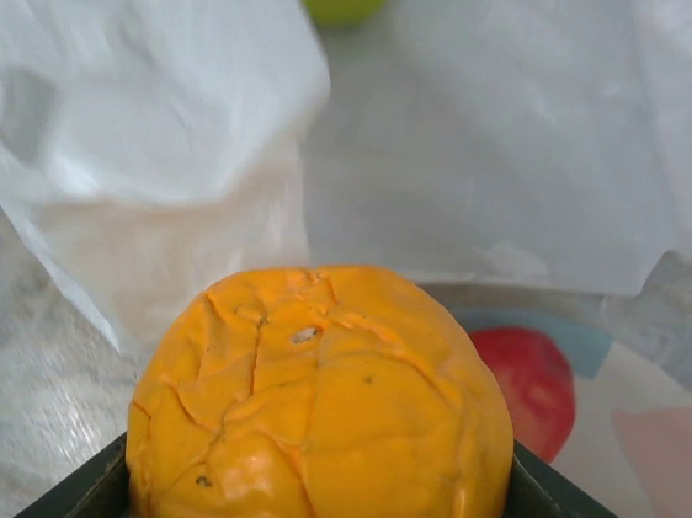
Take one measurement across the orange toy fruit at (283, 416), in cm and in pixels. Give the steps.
Actual span ≈ 6.4 cm
Endpoints: (128, 416), (509, 416)
Apparent span = 509 − 128 = 381 px
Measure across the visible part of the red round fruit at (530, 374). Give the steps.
Actual span ≈ 5.1 cm
Endpoints: (510, 328), (562, 446)
Apparent span = √((562 − 510)² + (446 − 328)²) = 129 px
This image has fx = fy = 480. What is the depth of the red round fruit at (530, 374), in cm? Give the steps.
Depth = focal length × actual span ÷ apparent span = 480 × 5.1 ÷ 129 = 19.0 cm
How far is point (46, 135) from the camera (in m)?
0.14
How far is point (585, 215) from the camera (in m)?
0.25
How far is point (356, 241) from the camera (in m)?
0.25
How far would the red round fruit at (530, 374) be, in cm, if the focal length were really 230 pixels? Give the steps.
Depth = focal length × actual span ÷ apparent span = 230 × 5.1 ÷ 129 = 9.1 cm
